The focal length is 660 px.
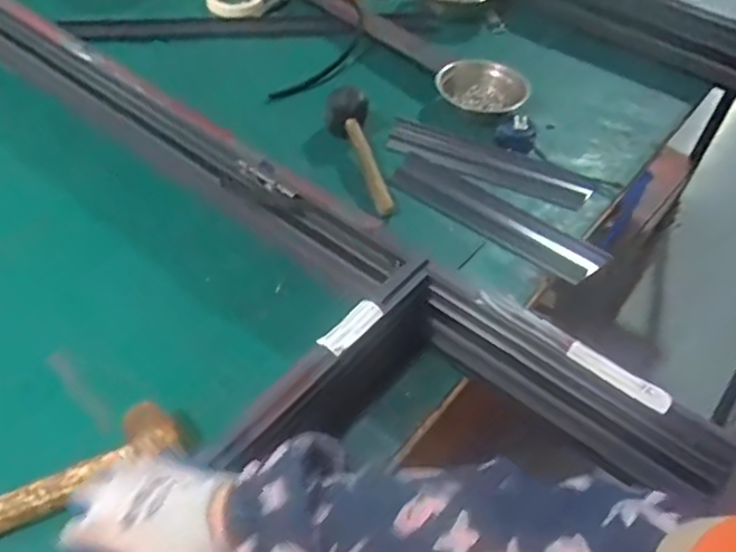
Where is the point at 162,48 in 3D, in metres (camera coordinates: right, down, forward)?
(-0.405, -0.448, 1.305)

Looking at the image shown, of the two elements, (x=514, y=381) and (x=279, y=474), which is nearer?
(x=279, y=474)

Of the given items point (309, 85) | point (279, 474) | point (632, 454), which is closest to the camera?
point (279, 474)

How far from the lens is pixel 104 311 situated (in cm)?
76.3

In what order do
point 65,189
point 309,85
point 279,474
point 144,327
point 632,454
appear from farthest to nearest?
point 309,85 → point 65,189 → point 144,327 → point 632,454 → point 279,474

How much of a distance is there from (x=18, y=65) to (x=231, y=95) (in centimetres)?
35.7

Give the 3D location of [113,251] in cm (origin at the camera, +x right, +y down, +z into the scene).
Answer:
(-31.3, -3.0, 81.4)

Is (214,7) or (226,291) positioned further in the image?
(214,7)

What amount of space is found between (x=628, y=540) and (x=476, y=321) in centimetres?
37.5

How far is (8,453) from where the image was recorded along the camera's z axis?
643 millimetres

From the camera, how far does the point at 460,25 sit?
132.6cm

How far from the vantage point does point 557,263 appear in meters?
0.856

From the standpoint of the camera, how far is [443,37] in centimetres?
140.6

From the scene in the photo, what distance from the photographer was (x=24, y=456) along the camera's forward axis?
64.1 centimetres

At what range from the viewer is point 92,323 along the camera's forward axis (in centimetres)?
75.0

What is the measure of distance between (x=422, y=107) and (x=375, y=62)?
0.506ft

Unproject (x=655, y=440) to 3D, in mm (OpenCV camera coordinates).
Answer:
(269, 154, 620)

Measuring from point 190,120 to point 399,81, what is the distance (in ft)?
1.311

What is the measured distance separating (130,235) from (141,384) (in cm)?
22.2

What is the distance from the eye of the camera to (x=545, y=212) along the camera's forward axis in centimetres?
94.0

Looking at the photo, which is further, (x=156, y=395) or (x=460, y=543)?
(x=156, y=395)

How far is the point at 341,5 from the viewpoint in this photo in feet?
4.113

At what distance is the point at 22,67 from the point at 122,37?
9.54 inches
